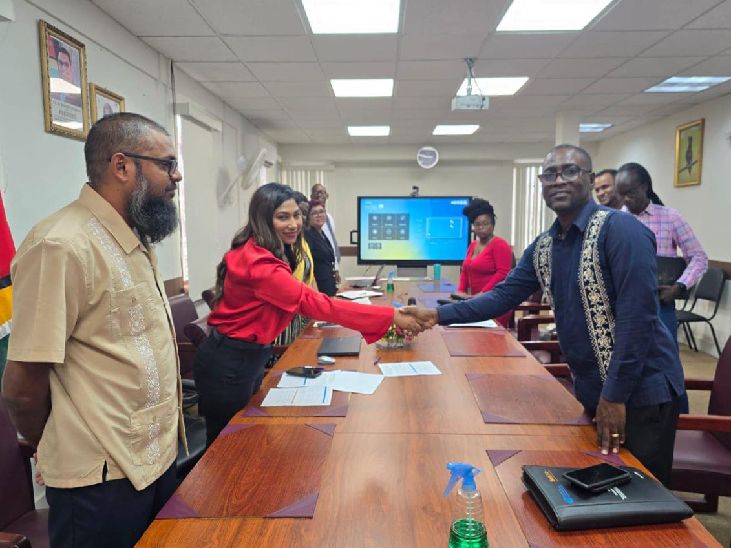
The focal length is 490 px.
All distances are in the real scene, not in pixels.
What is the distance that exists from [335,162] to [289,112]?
2.85 metres

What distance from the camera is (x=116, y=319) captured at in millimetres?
1202

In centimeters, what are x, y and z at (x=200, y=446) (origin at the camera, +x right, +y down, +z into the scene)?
(-74, 78, 219)

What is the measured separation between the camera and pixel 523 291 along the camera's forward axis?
6.84 feet

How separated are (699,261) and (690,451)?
1.36 meters

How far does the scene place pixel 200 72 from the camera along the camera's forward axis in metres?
4.40

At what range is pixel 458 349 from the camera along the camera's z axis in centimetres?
249

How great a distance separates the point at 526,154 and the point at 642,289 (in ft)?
25.0

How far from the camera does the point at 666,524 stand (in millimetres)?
1044

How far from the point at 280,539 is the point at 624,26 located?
3.73m

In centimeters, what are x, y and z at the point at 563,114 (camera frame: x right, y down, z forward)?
(241, -195, 592)

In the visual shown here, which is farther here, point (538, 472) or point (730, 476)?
point (730, 476)

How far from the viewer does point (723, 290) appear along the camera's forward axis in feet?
17.0

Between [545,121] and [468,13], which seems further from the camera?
[545,121]

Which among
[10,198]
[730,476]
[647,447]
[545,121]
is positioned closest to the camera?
[647,447]

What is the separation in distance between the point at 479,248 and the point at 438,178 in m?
4.93

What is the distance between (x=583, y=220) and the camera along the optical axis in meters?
1.57

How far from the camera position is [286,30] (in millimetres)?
3333

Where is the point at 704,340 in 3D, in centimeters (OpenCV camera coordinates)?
(386, 75, 546)

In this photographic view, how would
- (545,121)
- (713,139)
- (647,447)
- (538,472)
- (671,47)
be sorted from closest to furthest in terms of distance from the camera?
(538,472), (647,447), (671,47), (713,139), (545,121)

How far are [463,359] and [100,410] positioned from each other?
1.59 m

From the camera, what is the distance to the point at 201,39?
11.7 feet

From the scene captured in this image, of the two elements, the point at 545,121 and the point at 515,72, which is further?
the point at 545,121
